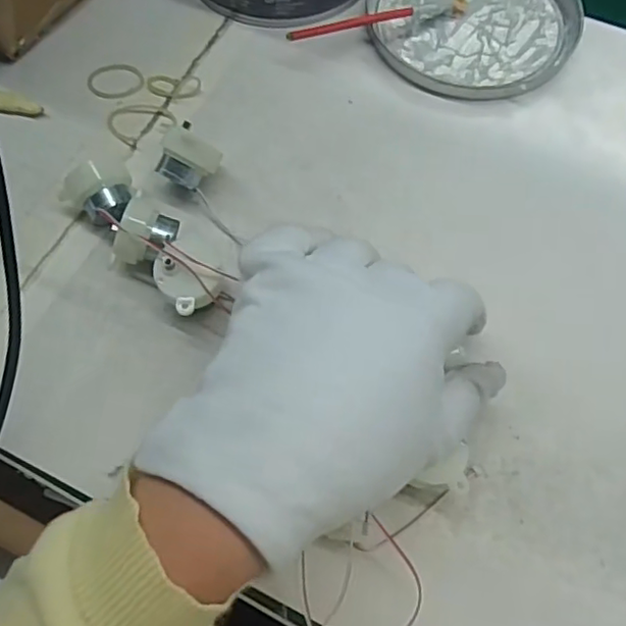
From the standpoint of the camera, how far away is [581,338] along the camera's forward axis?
0.301 m

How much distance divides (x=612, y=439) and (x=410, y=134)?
190 millimetres

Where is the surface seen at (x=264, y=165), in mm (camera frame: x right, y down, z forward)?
(-27, -82, 342)

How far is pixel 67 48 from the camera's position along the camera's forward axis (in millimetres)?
377

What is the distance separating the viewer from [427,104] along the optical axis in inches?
14.16

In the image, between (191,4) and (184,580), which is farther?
(191,4)

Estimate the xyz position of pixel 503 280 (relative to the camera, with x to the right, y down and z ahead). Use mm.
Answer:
(95, -16, 312)

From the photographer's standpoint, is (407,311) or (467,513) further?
(467,513)

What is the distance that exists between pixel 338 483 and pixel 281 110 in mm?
243

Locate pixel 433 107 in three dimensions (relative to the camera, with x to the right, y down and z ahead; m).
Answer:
(0.070, -0.120, 0.359)

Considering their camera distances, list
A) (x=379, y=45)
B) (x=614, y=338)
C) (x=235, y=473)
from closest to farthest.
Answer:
(x=235, y=473) → (x=614, y=338) → (x=379, y=45)

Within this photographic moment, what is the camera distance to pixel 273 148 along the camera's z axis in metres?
0.347

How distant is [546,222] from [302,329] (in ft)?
0.607

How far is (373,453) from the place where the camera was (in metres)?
0.193

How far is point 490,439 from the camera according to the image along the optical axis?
0.283 metres

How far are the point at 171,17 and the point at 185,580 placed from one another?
33.9 centimetres

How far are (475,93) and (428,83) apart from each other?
0.092ft

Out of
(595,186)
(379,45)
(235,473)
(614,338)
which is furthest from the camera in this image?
(379,45)

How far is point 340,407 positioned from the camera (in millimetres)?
188

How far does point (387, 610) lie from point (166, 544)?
11.9 centimetres

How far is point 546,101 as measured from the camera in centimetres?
36.1

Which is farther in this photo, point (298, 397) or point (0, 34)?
point (0, 34)

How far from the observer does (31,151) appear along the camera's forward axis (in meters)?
0.336
